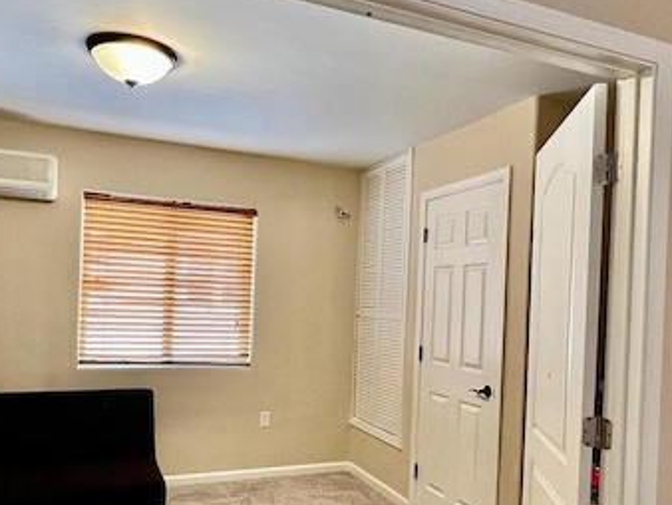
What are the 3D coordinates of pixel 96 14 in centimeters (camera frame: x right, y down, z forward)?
(-91, -89, 244)

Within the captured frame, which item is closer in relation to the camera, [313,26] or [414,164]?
[313,26]

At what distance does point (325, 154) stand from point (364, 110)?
1109 mm

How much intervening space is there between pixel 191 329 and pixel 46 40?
7.45ft

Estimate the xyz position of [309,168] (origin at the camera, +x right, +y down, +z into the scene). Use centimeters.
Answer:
(-20, -65, 488)

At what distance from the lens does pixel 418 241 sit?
4.17m

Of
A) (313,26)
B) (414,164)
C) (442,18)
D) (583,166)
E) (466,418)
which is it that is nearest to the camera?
(442,18)

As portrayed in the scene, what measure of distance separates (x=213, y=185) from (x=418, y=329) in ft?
6.02

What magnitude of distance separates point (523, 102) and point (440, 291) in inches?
49.0

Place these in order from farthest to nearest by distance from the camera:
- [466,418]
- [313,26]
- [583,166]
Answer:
[466,418] → [313,26] → [583,166]

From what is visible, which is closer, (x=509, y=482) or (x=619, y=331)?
(x=619, y=331)

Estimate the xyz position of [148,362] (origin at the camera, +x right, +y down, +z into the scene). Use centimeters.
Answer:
(-132, 79, 430)

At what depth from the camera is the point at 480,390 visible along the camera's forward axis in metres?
3.35

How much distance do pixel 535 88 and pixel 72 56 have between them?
217 centimetres

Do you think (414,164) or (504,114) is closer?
(504,114)

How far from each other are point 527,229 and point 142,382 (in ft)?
9.29

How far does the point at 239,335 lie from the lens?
458 centimetres

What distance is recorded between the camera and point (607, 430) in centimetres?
163

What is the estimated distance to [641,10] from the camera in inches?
64.3

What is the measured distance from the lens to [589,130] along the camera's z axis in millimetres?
1839

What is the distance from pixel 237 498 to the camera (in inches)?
162

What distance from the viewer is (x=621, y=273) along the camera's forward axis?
1634mm

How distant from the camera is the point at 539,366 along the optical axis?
2.26 meters
